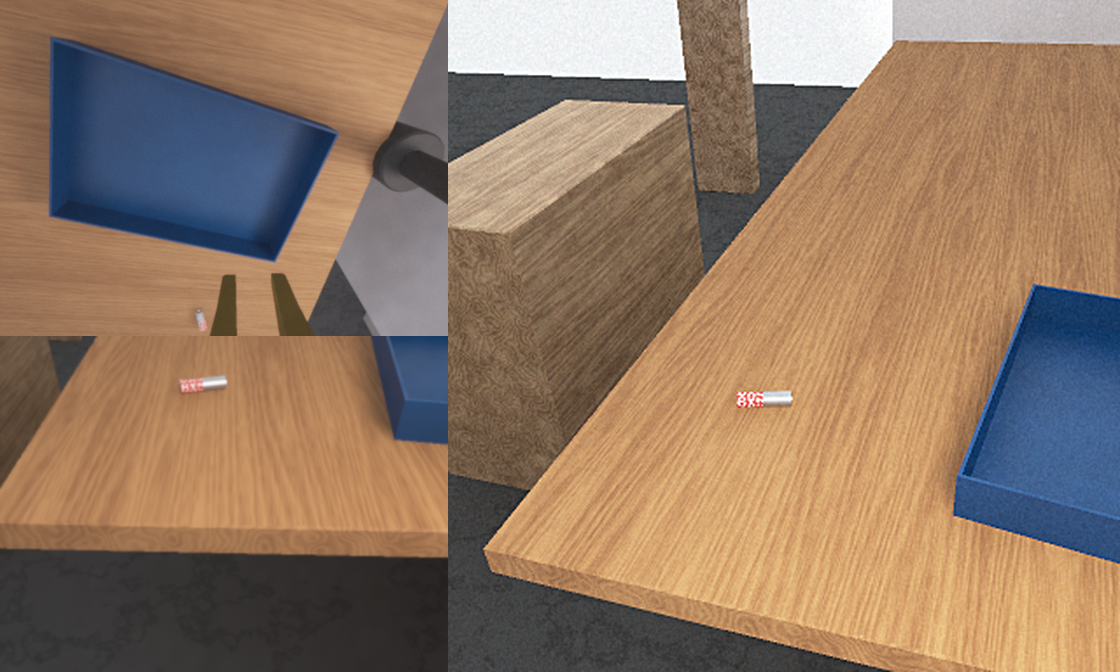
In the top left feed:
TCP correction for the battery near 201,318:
left by 0.070 metres; down by 0.333 metres
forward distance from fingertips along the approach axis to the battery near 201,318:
0.239 metres
